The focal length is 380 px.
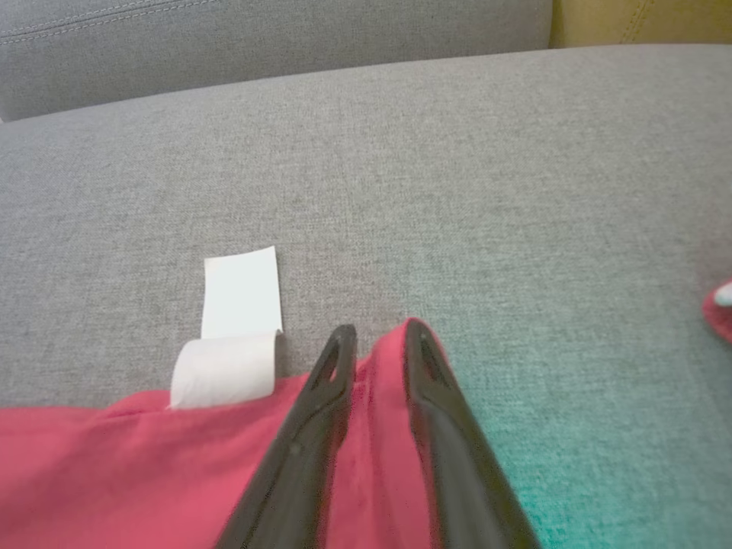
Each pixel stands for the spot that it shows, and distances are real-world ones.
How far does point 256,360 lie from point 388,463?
4.4 centimetres

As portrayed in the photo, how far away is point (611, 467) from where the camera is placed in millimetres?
93

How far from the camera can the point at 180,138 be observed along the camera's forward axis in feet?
0.578

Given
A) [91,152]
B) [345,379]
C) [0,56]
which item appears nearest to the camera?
[345,379]

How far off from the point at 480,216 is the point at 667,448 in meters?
0.090

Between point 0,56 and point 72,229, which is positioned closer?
point 72,229

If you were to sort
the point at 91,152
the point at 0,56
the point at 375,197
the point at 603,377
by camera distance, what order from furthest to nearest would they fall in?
the point at 0,56 → the point at 91,152 → the point at 375,197 → the point at 603,377

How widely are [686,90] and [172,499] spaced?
0.845 ft

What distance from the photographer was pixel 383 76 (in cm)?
19.9

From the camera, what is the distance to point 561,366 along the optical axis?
10.7 cm

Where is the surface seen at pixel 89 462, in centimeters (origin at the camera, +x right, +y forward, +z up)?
(-6.9, 8.9, -4.7)

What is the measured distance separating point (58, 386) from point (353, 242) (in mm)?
105

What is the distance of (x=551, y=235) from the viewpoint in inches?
5.10

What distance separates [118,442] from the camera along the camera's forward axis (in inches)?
3.54

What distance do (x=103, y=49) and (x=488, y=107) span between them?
0.338 meters

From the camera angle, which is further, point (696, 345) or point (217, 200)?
point (217, 200)

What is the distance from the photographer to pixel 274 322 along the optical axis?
11.9 cm

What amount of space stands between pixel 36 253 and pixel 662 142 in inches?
9.90

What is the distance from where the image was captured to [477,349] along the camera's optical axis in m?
0.111

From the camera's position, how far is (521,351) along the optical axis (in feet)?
0.360

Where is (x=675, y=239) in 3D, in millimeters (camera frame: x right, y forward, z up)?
(107, 126, 12)

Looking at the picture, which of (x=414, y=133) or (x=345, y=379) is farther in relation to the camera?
(x=414, y=133)

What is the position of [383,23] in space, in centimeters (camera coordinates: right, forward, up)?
(1.4, 32.5, 20.9)
